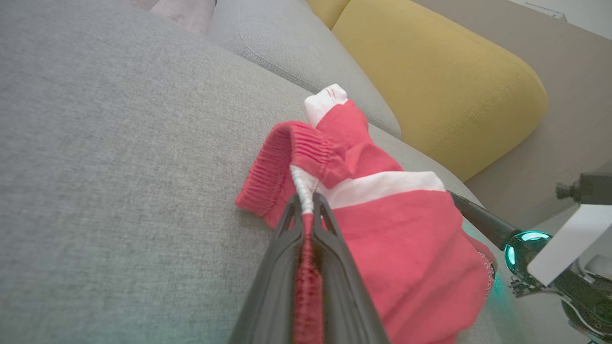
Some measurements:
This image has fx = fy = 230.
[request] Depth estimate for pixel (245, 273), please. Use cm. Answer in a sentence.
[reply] The range from the camera to pixel (245, 273) is 11.1 cm.
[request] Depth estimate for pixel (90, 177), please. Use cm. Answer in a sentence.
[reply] The range from the camera to pixel (90, 177) is 9.8 cm.
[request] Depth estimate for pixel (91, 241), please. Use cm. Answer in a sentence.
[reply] The range from the camera to pixel (91, 241) is 8.6 cm.
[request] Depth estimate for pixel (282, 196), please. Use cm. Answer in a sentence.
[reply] The range from the camera to pixel (282, 196) is 12.8 cm.
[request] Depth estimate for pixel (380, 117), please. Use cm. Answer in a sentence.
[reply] The range from the camera to pixel (380, 117) is 64.6 cm.
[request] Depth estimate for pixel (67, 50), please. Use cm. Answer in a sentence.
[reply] The range from the camera to pixel (67, 50) is 13.4 cm.
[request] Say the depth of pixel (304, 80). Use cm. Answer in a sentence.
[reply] Pixel (304, 80) lies at roughly 50.8 cm from the camera.
